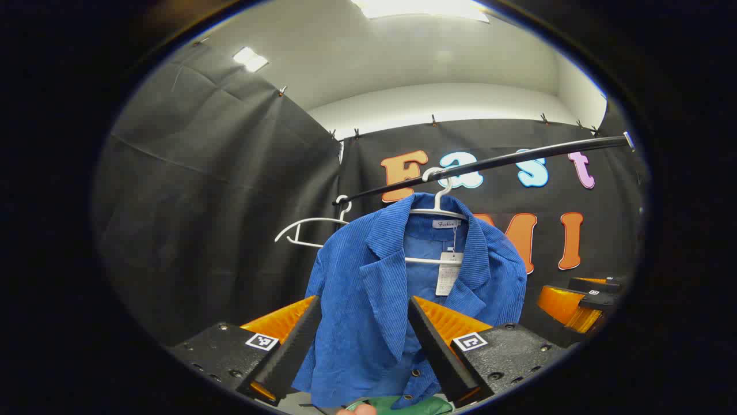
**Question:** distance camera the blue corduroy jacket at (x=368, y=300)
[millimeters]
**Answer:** It's 270mm away.

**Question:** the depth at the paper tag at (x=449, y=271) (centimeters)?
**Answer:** The depth is 28.3cm.

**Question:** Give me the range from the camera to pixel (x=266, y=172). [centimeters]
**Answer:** About 72.1cm.

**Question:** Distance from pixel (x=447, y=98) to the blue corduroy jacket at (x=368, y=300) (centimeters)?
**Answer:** Best guess: 226.3cm.

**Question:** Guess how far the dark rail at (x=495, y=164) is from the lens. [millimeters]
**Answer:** About 231mm.

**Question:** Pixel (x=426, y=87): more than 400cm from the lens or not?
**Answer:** no

